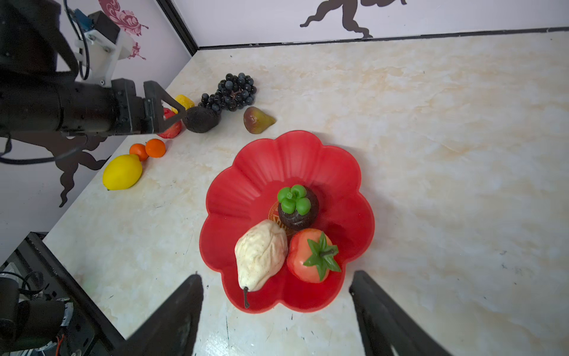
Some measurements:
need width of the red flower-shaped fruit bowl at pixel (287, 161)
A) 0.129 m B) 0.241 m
B) 0.241 m

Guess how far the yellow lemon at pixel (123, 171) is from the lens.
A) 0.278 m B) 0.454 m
B) 0.454 m

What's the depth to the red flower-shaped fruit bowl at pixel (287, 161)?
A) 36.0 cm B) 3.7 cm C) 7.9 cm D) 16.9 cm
A) 36.0 cm

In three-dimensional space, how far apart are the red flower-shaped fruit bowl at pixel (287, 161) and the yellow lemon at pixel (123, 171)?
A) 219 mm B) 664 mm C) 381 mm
C) 381 mm

